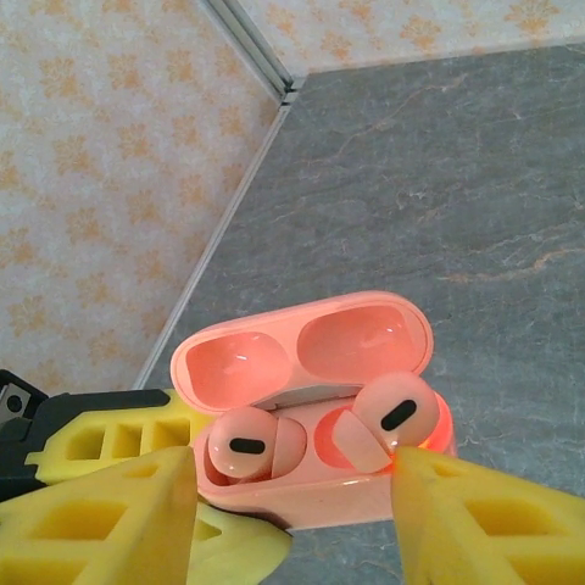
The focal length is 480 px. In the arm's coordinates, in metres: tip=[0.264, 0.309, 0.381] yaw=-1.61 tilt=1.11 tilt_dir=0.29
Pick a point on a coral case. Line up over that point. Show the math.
Coral case: pixel (318, 495)
Where the gripper would land: (316, 474)
Gap right in the image ≈ -0.002 m
Gap up in the image ≈ -0.003 m
Image right, in the arm's axes = (cos(yaw), sin(yaw)) = (cos(-1.61), sin(-1.61)) = (-0.039, -0.999)
Image up, in the arm's axes = (-sin(yaw), cos(yaw)) = (0.999, -0.039)
Move = gap right × image right + gap up × image up = -0.002 × (-0.039, -0.999) + (-0.003) × (0.999, -0.039) = (-0.003, 0.002) m
Target = tip + move = (0.264, 0.309) + (-0.003, 0.002) = (0.261, 0.311) m
Length of the move = √((-0.003)² + 0.002²) = 0.004 m
Lined up before moving (within 0.02 m)? 0.004 < 0.02, so yes
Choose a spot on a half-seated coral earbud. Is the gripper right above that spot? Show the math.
Half-seated coral earbud: pixel (385, 416)
Where the gripper would land: (316, 474)
Gap right in the image ≈ 0.016 m
Gap up in the image ≈ 0.011 m
Image right, in the arm's axes = (cos(yaw), sin(yaw)) = (cos(-1.61), sin(-1.61)) = (-0.039, -0.999)
Image up, in the arm's axes = (-sin(yaw), cos(yaw)) = (0.999, -0.039)
Move = gap right × image right + gap up × image up = 0.016 × (-0.039, -0.999) + 0.011 × (0.999, -0.039) = (0.010, -0.016) m
Target = tip + move = (0.264, 0.309) + (0.010, -0.016) = (0.274, 0.293) m
Length of the move = √(0.010² + (-0.016)²) = 0.019 m
Lined up (within 0.02 m)? 0.019 < 0.02, so yes
